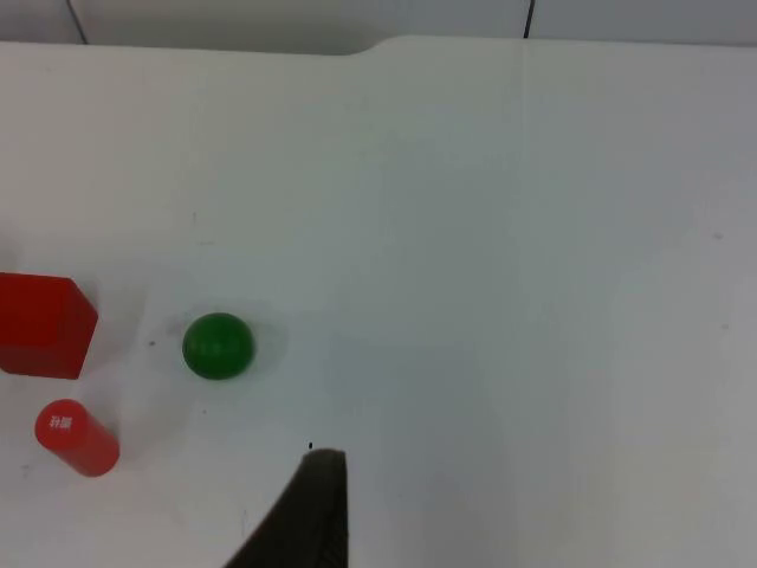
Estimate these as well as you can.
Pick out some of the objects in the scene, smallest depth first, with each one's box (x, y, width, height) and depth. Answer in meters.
- red cylinder: [34, 399, 85, 78]; 0.396 m
- red cube: [0, 272, 98, 107]; 0.438 m
- green ball: [182, 312, 73, 68]; 0.446 m

